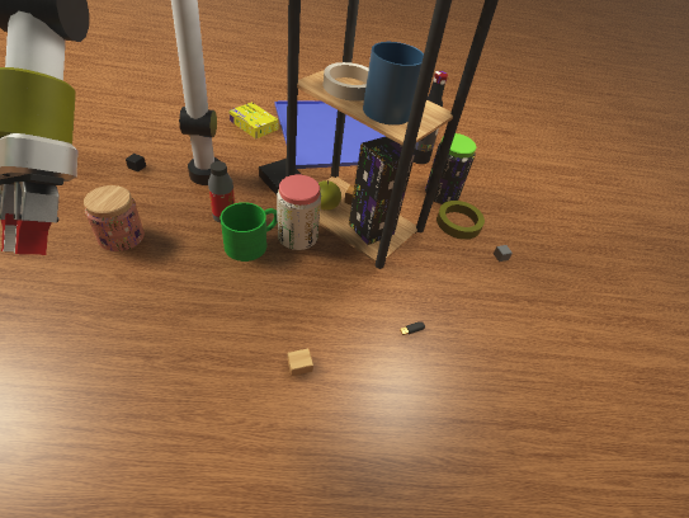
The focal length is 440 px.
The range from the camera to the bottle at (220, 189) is 86.7 centimeters.
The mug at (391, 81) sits 66.9 centimeters from the camera.
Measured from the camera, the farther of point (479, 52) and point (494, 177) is point (494, 177).
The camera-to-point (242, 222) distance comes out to 89.8 centimeters.
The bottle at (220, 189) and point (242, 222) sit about 7.8 centimeters from each other.
